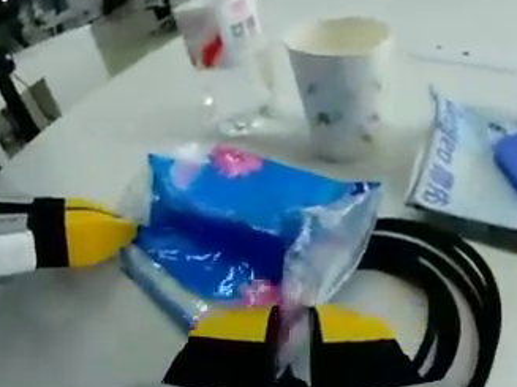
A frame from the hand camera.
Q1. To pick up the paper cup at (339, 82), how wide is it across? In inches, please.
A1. I'd say 2.0 in.

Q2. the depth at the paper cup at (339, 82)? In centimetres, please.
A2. The depth is 17.7 cm.

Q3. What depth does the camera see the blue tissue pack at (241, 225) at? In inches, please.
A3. Estimated at 6.1 in.

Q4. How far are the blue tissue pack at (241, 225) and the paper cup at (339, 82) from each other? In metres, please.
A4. approx 0.090 m

